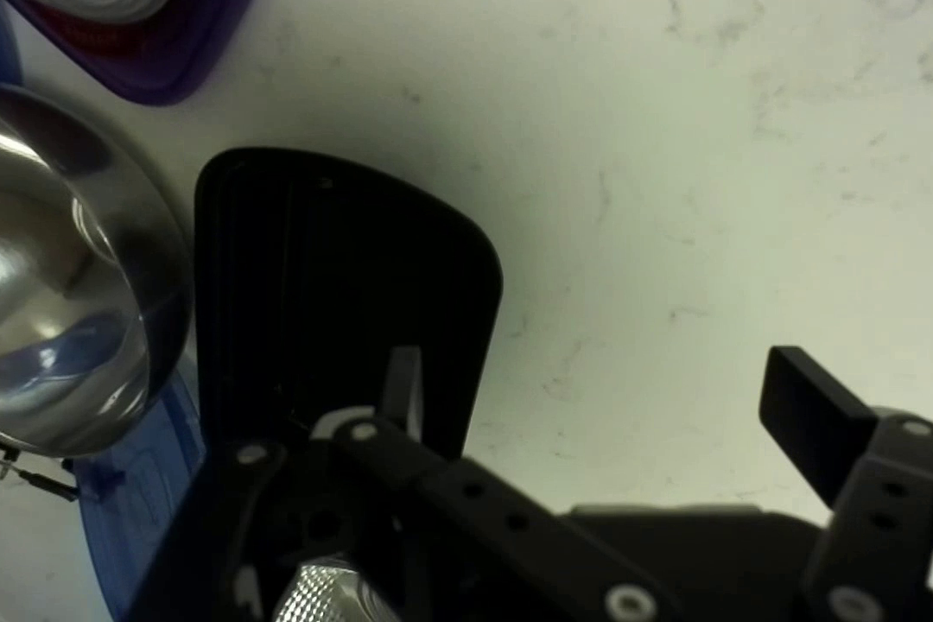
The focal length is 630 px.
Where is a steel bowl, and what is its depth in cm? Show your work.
Pixel: (43, 277)
Edges: (56, 106), (56, 457)
Apparent size = 457 − 106 = 351 px
True size ≈ 18.5 cm
Depth = focal length × true size ÷ apparent size = 630 × 18.5 ÷ 351 = 33.2 cm
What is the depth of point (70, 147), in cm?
29.0
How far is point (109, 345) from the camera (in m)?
0.355
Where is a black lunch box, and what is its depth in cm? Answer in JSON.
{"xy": [345, 277], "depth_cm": 34.7}
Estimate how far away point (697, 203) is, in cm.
28.0
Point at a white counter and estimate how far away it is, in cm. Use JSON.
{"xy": [655, 217], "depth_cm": 28.8}
